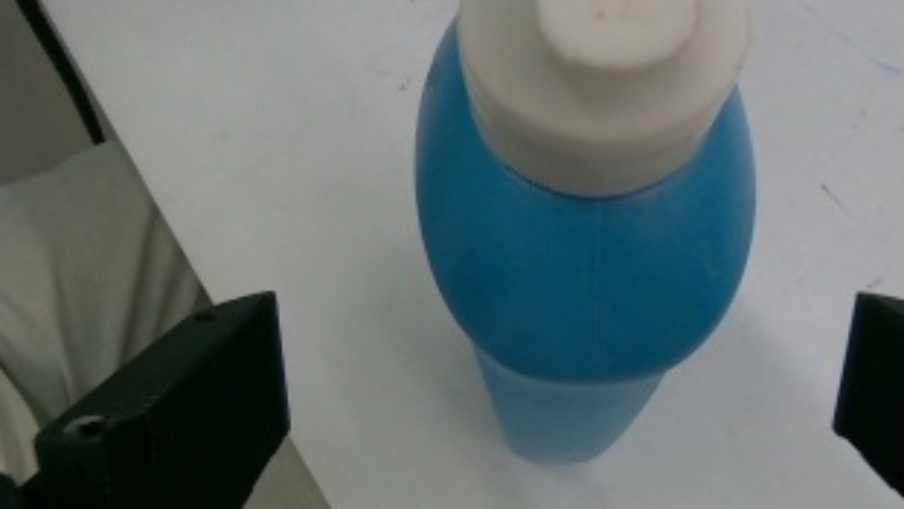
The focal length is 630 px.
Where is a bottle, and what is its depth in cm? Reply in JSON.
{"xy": [585, 173], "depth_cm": 7.2}
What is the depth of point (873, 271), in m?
0.252
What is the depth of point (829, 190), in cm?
26.5
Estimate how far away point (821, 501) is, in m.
0.225
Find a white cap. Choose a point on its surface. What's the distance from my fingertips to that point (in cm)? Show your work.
Where the fingertips would meet: pixel (551, 321), depth: about 11.2 cm
White cap: pixel (603, 24), depth: about 5.8 cm
Ahead = object depth - fingertip depth = 5.8 - 11.2 = -5.4 cm
Right of the fingertips: about 0.1 cm
Down from the fingertips: about -3.1 cm
Distance = sqrt(ahead^2 + right^2 + down^2) = sqrt((-5.4)^2 + 0.1^2 + (-3.1)^2) = 6.2 cm
